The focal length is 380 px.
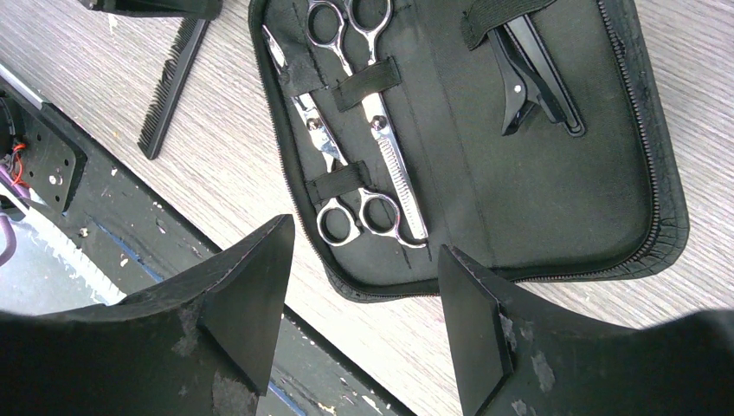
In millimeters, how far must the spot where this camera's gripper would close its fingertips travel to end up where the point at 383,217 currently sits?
81

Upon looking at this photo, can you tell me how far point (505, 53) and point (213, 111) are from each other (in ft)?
0.671

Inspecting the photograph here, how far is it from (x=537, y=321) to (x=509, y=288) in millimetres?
25

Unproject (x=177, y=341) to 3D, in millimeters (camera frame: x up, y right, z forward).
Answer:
(-22, -33, 63)

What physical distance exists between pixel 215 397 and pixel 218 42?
24.8cm

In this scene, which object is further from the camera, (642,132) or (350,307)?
(350,307)

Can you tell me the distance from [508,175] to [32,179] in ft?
1.405

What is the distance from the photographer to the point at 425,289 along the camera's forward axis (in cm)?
22.3

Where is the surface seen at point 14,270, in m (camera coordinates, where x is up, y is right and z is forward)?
(-0.067, -0.390, 0.407)

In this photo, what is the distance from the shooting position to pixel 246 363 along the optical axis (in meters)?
0.097

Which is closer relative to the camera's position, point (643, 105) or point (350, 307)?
point (643, 105)

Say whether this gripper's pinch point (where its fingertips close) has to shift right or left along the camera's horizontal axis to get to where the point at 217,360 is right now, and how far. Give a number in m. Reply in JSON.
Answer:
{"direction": "left", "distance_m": 0.030}

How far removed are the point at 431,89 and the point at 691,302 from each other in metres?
0.169

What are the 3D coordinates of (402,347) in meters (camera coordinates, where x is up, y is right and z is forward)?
(-0.092, 0.022, 0.249)

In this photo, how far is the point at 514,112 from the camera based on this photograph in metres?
0.161

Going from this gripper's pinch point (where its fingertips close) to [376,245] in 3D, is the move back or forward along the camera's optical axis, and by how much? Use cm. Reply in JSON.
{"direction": "forward", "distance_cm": 8.5}

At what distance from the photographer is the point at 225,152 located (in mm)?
274

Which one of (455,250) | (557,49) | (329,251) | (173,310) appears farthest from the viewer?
(329,251)

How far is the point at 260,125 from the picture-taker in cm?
25.8

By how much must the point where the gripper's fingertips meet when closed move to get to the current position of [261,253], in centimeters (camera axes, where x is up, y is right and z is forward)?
(0.3, -3.1, -3.1)

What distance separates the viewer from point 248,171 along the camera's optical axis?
269mm

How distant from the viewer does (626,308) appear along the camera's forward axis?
19.4cm

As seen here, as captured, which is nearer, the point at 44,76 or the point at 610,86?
the point at 610,86

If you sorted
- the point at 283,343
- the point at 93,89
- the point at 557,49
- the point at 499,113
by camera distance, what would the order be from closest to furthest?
the point at 557,49
the point at 499,113
the point at 283,343
the point at 93,89

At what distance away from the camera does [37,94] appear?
344mm

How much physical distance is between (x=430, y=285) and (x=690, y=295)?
0.420 ft

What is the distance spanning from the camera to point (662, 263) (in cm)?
15.2
